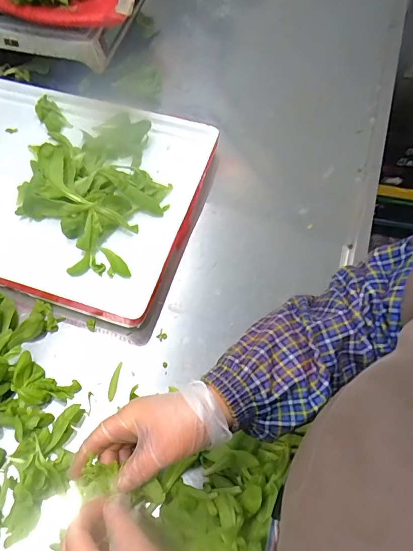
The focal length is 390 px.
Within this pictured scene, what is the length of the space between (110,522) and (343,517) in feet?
0.583

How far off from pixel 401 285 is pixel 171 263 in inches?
12.68

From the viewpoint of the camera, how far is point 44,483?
378 mm

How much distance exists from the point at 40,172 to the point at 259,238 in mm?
350

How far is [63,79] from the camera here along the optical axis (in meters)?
0.807

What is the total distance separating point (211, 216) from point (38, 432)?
0.412 metres

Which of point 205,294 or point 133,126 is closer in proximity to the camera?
point 205,294

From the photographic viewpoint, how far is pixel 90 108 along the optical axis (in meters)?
0.725

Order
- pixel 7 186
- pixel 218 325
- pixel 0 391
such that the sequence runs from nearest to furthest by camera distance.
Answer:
1. pixel 0 391
2. pixel 218 325
3. pixel 7 186

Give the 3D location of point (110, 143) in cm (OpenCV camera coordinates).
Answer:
(-16.8, -21.0, 66.8)

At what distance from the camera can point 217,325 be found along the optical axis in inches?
21.58

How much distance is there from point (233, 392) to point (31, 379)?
280mm

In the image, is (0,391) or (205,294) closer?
(0,391)

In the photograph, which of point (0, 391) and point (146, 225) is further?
point (146, 225)

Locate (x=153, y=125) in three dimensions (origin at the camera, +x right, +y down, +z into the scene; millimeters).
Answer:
(-99, -242, 698)

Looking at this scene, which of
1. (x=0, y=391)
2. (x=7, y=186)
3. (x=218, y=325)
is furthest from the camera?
(x=7, y=186)

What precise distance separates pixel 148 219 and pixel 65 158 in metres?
0.160

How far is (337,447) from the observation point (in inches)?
9.30

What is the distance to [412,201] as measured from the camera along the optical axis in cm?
161.9

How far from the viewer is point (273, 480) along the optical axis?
1.326 feet

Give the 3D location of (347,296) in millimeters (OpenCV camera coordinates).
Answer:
(123, 25, 386)

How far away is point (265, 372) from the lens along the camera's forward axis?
330mm

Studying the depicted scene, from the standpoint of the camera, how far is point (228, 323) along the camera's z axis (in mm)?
553
